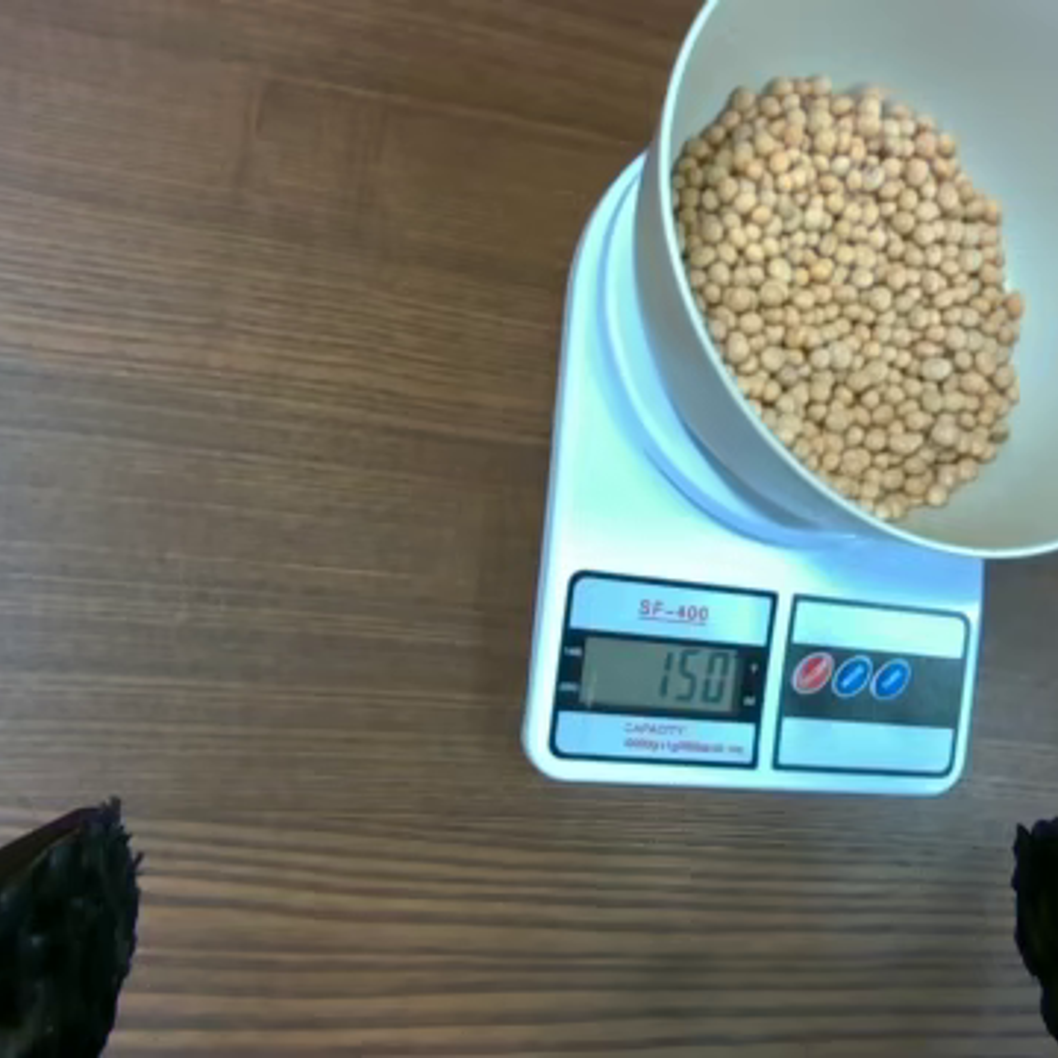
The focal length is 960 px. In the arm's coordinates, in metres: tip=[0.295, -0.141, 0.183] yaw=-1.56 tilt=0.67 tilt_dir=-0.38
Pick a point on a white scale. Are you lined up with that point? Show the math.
White scale: pixel (750, 642)
Spot straight below the gripper: (402, 741)
Error right in the image ≈ 0.102 m
Error up in the image ≈ 0.031 m
Image right, in the arm's axes = (cos(yaw), sin(yaw)) = (cos(-1.56), sin(-1.56)) = (0.011, -1.000)
Image up, in the arm's axes = (-sin(yaw), cos(yaw)) = (1.000, 0.011)
Move = error right × image right + error up × image up = 0.102 × (0.011, -1.000) + 0.031 × (1.000, 0.011) = (0.032, -0.102) m
New position = tip + move = (0.295, -0.141) + (0.032, -0.102) = (0.327, -0.243) m
Distance to move = √(0.032² + (-0.102)²) = 0.107 m
Lined up (within 0.02 m)? 0.107 ≥ 0.02, so no
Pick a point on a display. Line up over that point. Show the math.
Display: pixel (645, 674)
Spot straight below the gripper: (402, 741)
Error right in the image ≈ 0.068 m
Error up in the image ≈ 0.020 m
Image right, in the arm's axes = (cos(yaw), sin(yaw)) = (cos(-1.56), sin(-1.56)) = (0.011, -1.000)
Image up, in the arm's axes = (-sin(yaw), cos(yaw)) = (1.000, 0.011)
Move = error right × image right + error up × image up = 0.068 × (0.011, -1.000) + 0.020 × (1.000, 0.011) = (0.021, -0.068) m
New position = tip + move = (0.295, -0.141) + (0.021, -0.068) = (0.316, -0.209) m
Distance to move = √(0.021² + (-0.068)²) = 0.071 m
Lined up already (within 0.02 m)? 0.071 ≥ 0.02, so no
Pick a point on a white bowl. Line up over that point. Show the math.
White bowl: pixel (1024, 72)
Spot straight below the gripper: (402, 741)
Error right in the image ≈ 0.161 m
Error up in the image ≈ 0.195 m
Image right, in the arm's axes = (cos(yaw), sin(yaw)) = (cos(-1.56), sin(-1.56)) = (0.011, -1.000)
Image up, in the arm's axes = (-sin(yaw), cos(yaw)) = (1.000, 0.011)
Move = error right × image right + error up × image up = 0.161 × (0.011, -1.000) + 0.195 × (1.000, 0.011) = (0.197, -0.159) m
New position = tip + move = (0.295, -0.141) + (0.197, -0.159) = (0.492, -0.300) m
Distance to move = √(0.197² + (-0.159)²) = 0.253 m
Lined up already (within 0.02 m)? 0.253 ≥ 0.02, so no
